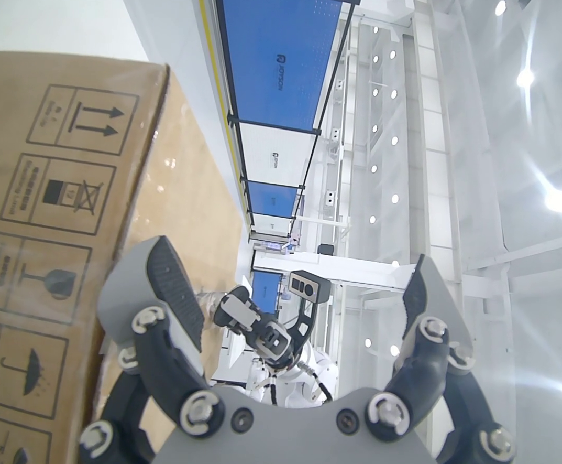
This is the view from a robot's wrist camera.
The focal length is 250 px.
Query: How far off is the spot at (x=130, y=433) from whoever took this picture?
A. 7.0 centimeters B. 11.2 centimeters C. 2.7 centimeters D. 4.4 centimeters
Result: A.
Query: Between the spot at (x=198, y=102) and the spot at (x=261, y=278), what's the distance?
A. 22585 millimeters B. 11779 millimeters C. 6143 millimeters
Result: C.
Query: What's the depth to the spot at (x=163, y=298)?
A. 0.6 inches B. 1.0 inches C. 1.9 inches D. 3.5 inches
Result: D.
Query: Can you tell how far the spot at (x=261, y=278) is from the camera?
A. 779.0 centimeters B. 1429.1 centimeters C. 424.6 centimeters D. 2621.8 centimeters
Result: A.
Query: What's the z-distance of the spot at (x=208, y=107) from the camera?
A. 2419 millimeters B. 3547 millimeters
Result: A.
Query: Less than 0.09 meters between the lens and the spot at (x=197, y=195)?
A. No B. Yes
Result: A.
